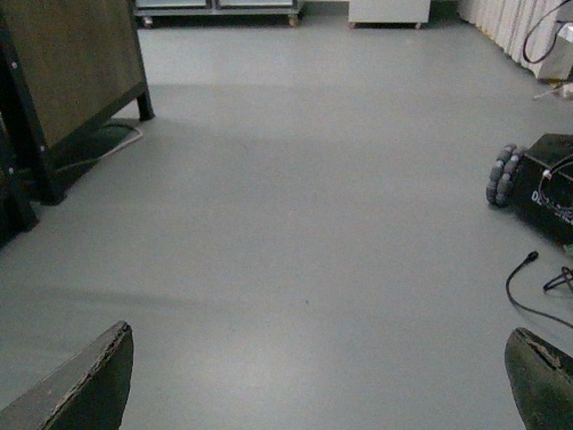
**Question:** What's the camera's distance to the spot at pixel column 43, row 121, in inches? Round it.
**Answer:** Its depth is about 46 in.

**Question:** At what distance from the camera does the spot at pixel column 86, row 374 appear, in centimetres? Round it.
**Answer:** Estimated at 8 cm.

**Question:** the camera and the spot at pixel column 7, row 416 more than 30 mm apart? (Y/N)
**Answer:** Y

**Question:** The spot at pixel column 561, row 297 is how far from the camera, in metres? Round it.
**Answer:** 0.89 m or so.

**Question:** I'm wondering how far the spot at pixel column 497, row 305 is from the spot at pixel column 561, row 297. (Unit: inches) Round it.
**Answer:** Roughly 5 in in a straight line.

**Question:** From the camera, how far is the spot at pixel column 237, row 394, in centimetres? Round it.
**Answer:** Looks like 71 cm.

